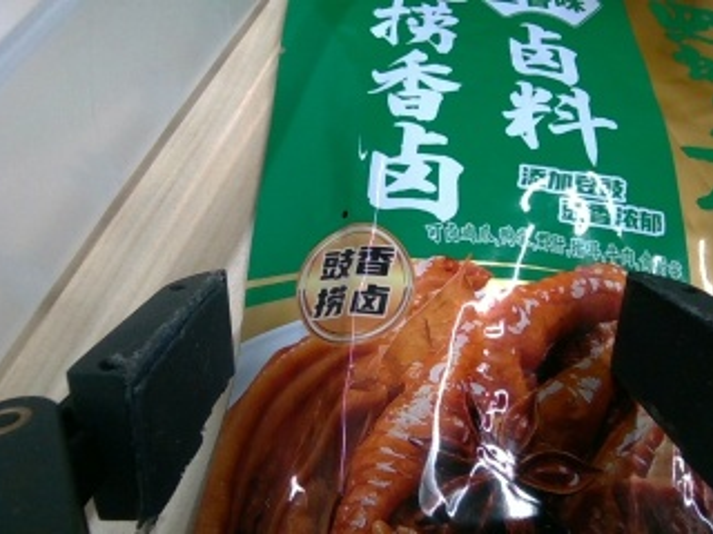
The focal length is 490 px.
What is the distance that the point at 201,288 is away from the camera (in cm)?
8.4

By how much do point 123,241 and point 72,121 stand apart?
31 millimetres

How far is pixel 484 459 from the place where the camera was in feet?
0.28

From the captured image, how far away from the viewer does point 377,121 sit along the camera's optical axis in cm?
11.7

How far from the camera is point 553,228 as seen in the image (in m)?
0.10

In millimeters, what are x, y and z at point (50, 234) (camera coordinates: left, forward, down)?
(60, 97, -6)

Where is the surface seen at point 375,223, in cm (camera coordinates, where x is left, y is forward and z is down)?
(-0.4, 10.5, -0.9)

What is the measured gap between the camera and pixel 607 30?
14.1 cm

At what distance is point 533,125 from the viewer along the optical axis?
117mm

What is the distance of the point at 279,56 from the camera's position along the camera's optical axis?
0.14 m

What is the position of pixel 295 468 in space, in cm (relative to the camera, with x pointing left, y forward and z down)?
(1.1, 8.9, 3.7)

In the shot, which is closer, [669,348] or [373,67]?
[669,348]

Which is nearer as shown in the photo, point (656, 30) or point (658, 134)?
point (658, 134)

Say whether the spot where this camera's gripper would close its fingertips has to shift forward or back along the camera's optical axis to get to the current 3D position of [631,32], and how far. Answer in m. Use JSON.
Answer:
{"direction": "forward", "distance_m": 0.029}

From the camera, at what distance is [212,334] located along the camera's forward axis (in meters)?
0.08

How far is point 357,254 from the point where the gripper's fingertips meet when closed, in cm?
2.1

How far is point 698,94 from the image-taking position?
0.431ft

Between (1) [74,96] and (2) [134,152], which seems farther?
(2) [134,152]

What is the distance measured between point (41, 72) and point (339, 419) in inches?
4.83

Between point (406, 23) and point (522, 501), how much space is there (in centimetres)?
12.3

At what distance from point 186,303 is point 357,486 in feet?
0.14

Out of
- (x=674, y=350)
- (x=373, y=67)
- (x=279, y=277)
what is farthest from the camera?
(x=373, y=67)

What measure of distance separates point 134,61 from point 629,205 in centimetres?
11.7

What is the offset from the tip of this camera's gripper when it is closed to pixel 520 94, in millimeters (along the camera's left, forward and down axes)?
(-27, 9, -52)

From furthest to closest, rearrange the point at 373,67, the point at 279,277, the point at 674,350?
the point at 373,67, the point at 279,277, the point at 674,350

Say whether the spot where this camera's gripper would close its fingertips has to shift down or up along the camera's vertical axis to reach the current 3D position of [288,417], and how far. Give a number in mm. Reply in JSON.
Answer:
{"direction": "down", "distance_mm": 21}

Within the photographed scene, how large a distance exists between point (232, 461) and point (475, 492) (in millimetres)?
45
